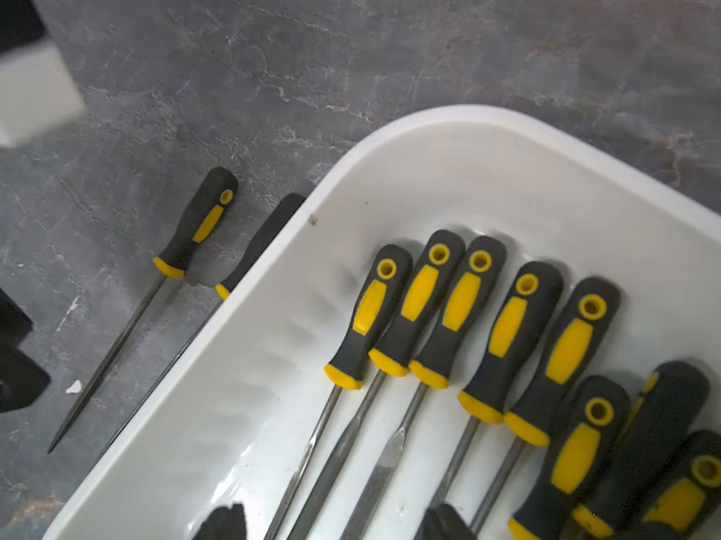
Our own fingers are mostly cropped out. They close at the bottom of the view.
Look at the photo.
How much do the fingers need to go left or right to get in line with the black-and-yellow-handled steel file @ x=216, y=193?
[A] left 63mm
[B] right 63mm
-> [A] left 63mm
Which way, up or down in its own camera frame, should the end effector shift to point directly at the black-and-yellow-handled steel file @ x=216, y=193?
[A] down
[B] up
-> [B] up
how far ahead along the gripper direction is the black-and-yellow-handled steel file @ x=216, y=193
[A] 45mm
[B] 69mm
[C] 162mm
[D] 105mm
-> [C] 162mm
